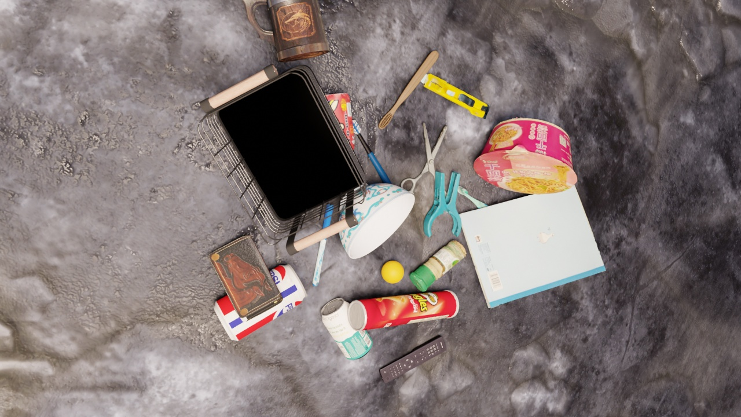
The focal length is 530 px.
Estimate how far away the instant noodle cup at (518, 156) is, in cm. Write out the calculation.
Endpoints: (473, 163), (572, 163)
Physical size ≈ 17.7 cm
Size in the image = 572 - 473 = 99 px
Depth = focal length · physical size / size in the image = 530 · 17.7 / 99 = 94.8 cm
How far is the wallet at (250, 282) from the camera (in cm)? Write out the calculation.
Endpoints: (228, 242), (263, 312)
Physical size ≈ 11.8 cm
Size in the image = √((263 - 228)² + (312 - 242)²) = 78 px
Depth = focal length · physical size / size in the image = 530 · 11.8 / 78 = 80.2 cm
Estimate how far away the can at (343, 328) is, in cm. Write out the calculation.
Endpoints: (328, 301), (363, 356)
Physical size ≈ 11.2 cm
Size in the image = √((363 - 328)² + (356 - 301)²) = 65 px
Depth = focal length · physical size / size in the image = 530 · 11.2 / 65 = 91.3 cm
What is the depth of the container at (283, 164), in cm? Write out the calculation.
Endpoints: (259, 72), (339, 202)
Physical size ≈ 21.9 cm
Size in the image = √((339 - 259)² + (202 - 72)²) = 153 px
Depth = focal length · physical size / size in the image = 530 · 21.9 / 153 = 75.9 cm
